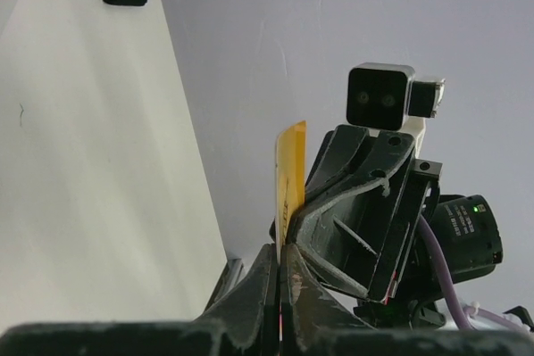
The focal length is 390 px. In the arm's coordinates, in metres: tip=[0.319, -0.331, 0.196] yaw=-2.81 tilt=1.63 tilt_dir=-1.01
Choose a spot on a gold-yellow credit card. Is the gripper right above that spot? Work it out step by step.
Gold-yellow credit card: at (290, 142)
Where the gripper would land: left of the picture
Gap right in the picture ≈ -0.036 m (measured parallel to the ground, though from here the point appears right of the landing spot)
Gap up in the picture ≈ 0.016 m
Picture right, in the arm's axes = (cos(yaw), sin(yaw)) = (cos(-2.81), sin(-2.81)) = (-0.946, -0.326)
Picture up, in the arm's axes = (-sin(yaw), cos(yaw)) = (0.326, -0.946)
Move = gap right × picture right + gap up × picture up = -0.036 × (-0.946, -0.326) + 0.016 × (0.326, -0.946) = (0.039, -0.003) m
New position = tip + move = (0.319, -0.331) + (0.039, -0.003) = (0.358, -0.334) m
Length of the move = √(0.039² + (-0.003)²) = 0.039 m
Lined up (within 0.02 m)? 0.039 ≥ 0.02, so no
